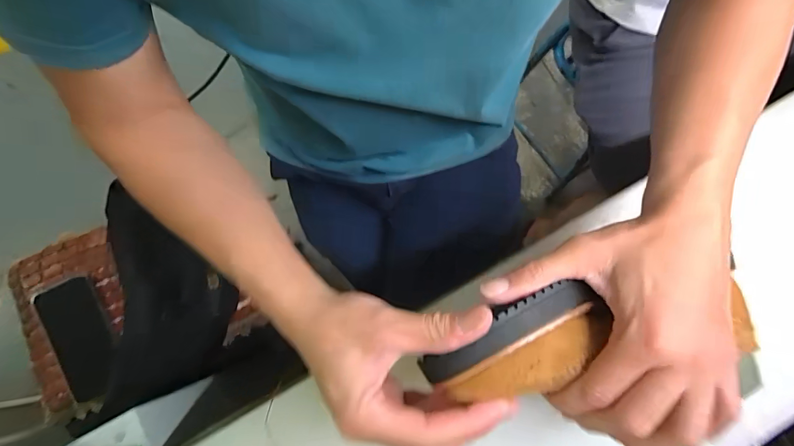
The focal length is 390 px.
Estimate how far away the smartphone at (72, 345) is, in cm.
53.0
